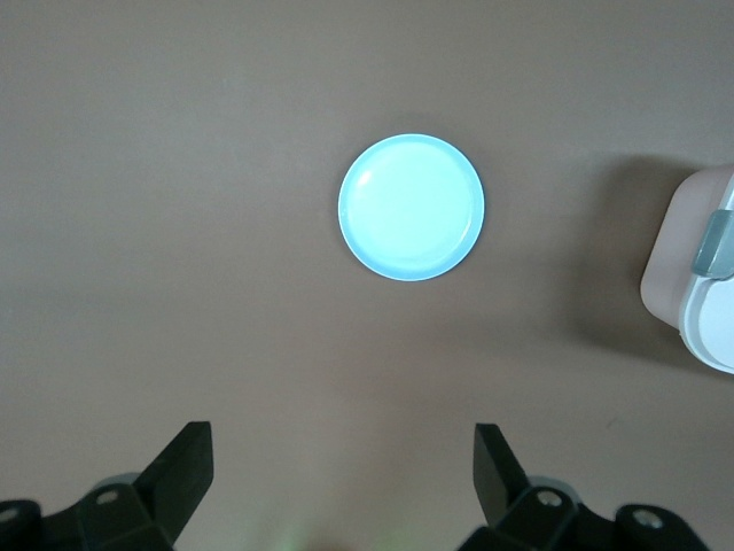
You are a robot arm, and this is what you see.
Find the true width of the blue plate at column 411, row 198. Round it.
18 cm.
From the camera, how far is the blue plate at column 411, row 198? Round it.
58 cm.
